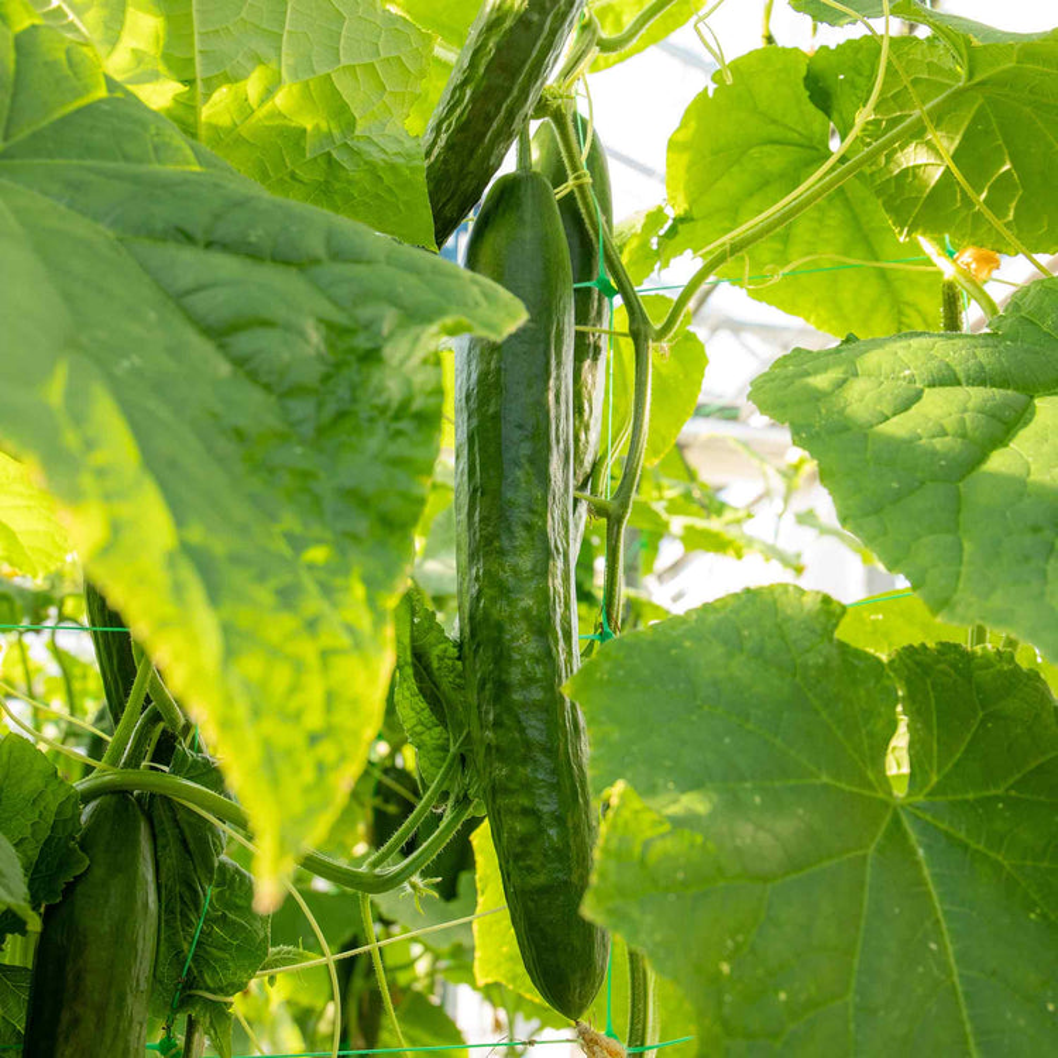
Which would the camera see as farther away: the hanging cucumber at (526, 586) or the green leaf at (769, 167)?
green leaf
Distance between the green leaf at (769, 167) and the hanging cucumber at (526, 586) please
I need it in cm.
34.9
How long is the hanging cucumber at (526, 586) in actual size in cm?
29.1
